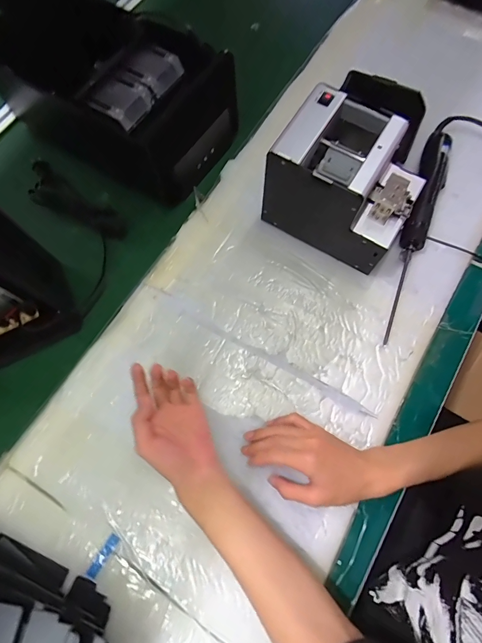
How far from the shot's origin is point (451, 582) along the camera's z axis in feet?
0.91

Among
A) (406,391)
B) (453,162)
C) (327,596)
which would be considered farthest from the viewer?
(453,162)

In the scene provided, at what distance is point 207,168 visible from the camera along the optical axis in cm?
57.5

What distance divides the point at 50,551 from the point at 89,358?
0.23 meters

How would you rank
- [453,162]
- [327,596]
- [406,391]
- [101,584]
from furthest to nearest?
[453,162] > [406,391] > [101,584] > [327,596]

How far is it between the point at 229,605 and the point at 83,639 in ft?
0.48

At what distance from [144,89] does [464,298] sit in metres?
0.55

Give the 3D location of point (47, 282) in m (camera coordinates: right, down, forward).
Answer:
(-0.251, -0.050, 0.459)

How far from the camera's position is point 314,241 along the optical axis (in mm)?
508

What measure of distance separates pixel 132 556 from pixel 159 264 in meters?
0.37

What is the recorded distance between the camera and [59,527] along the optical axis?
412mm

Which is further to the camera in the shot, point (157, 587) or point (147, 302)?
point (147, 302)

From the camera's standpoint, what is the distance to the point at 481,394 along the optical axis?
0.83 meters

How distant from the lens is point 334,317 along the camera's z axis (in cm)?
49.0

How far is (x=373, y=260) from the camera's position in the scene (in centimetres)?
47.5

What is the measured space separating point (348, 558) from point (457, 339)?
31.4cm

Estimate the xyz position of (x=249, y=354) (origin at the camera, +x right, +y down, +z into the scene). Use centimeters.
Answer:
(1.2, 4.5, 47.6)

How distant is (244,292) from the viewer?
0.50 meters

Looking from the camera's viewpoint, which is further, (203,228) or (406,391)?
(203,228)

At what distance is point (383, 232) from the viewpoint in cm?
44.9

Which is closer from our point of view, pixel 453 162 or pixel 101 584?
pixel 101 584

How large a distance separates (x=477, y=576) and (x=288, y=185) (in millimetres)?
418

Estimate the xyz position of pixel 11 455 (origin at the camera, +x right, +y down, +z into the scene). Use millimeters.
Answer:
(-289, 169, 444)
